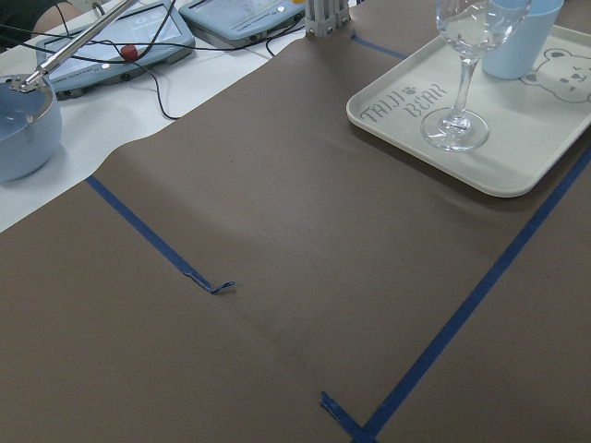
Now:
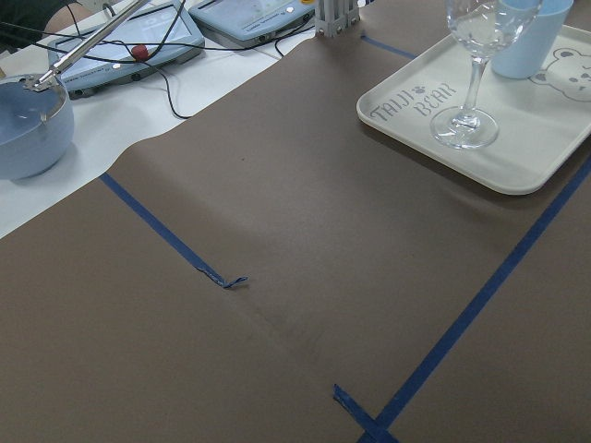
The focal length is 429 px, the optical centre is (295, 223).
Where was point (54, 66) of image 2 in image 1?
[41, 67]
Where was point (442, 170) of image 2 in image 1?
[432, 172]
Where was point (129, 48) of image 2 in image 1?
[118, 48]
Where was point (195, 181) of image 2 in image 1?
[182, 184]
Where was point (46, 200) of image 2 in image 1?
[33, 203]
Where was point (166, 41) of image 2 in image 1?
[156, 40]
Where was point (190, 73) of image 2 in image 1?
[180, 73]
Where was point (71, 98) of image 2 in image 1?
[59, 99]
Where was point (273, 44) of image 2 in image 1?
[264, 44]
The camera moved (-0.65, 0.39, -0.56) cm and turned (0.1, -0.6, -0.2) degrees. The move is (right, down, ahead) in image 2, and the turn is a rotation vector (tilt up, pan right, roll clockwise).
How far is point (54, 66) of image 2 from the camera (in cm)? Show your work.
Same point in image 1: (41, 67)
Lens distortion: small
Corrected for the turn = (41, 67) rotated by (-0.1, 0.6, 0.2) degrees = (48, 68)
Shift in x = 48 - 54 = -6 px, too small to triangulate
Depth ~ 66.8 cm
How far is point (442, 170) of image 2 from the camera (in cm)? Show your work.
Same point in image 1: (432, 172)
Lens distortion: small
Corrected for the turn = (432, 172) rotated by (-0.1, 0.6, 0.2) degrees = (437, 173)
Shift in x = 437 - 442 = -5 px, too small to triangulate
Depth ~ 43.8 cm
